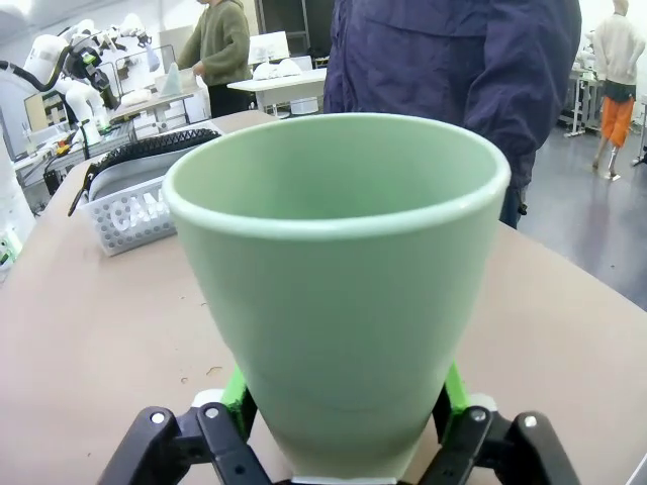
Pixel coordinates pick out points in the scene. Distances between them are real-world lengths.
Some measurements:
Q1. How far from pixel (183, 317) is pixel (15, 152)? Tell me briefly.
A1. Approximately 3.315 m.

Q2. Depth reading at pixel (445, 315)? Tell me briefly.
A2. Around 0.077 m.

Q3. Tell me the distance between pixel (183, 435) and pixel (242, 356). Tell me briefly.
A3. 0.041 m

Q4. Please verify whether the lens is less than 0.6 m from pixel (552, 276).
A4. yes

